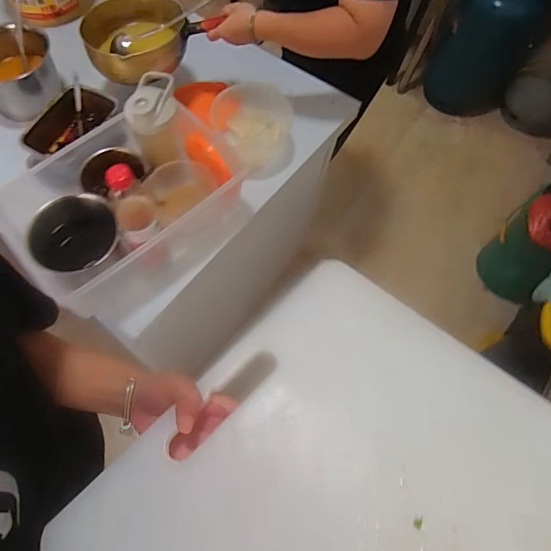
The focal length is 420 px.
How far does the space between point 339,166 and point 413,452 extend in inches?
73.67

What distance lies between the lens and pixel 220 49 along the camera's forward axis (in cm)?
93.1

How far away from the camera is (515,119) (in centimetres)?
187.8

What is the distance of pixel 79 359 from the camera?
0.39 m

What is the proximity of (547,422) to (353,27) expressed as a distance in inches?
26.66

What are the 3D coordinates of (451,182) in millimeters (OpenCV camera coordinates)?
(739, -405, 1919)

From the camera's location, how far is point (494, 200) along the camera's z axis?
185.4cm

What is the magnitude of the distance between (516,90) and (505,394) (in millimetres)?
1840

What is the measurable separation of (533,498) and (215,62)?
0.96 m

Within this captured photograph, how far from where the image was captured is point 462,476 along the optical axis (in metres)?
0.32

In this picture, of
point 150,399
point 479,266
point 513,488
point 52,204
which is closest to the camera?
point 513,488

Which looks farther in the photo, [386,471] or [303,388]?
[303,388]

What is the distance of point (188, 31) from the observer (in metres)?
0.77

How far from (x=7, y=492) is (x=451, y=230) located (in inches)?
75.99

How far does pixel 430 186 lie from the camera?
6.420ft

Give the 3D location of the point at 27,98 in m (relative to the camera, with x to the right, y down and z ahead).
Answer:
(-0.526, -0.376, 0.819)

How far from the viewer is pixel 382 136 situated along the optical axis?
6.577 ft

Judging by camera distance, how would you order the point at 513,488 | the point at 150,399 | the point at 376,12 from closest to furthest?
the point at 513,488 → the point at 150,399 → the point at 376,12

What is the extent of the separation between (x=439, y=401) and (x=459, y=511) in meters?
0.07

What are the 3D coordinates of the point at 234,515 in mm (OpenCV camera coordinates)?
(-34, 186, 321)

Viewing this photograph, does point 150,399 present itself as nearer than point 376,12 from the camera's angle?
Yes

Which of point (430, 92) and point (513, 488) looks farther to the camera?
point (430, 92)

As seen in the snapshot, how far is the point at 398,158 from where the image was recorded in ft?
6.55
